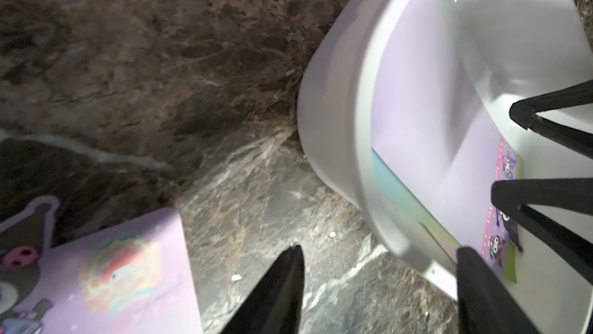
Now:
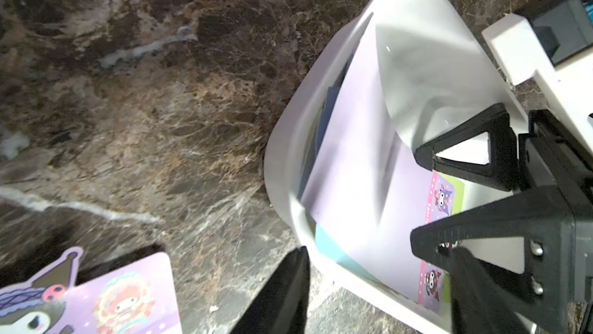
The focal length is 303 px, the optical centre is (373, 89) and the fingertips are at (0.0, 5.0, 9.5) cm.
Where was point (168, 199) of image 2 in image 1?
[177, 141]
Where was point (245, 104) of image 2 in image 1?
[275, 26]
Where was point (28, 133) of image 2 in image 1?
out of view
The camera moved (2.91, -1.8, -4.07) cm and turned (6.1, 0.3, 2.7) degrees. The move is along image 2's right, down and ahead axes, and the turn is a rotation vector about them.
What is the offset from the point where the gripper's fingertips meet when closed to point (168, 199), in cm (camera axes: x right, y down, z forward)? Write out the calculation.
In image 1: (177, 141)
Lens distortion: small, but non-square pixels can throw off triangulation
Depth by eye: about 14.9 cm
Right of the camera: about -10.0 cm
Down from the camera: about 5.1 cm
From the fingertips = (right, down, depth) - fingertips = (-10.0, 5.1, 14.9) - (0.0, 5.0, 9.5) = (-10.0, 0.1, 5.4) cm
Is that point where the fingertips would close? no
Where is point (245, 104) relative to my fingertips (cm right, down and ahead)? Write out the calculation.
In image 1: (275, 26)
Lens distortion: small, but non-square pixels can throw off triangulation
Depth by eye: about 17.8 cm
Right of the camera = (x - centre x) * depth / focal length = (245 - 373) * 17.8 / 303 = -7.5 cm
Down from the camera = (y - centre y) * depth / focal length = (104 - 89) * 17.8 / 303 = 0.9 cm
From the fingertips = (right, down, depth) - fingertips = (-7.5, 0.9, 17.8) - (0.0, 5.0, 9.5) = (-7.5, -4.1, 8.3) cm
Is that point where the fingertips would close? no
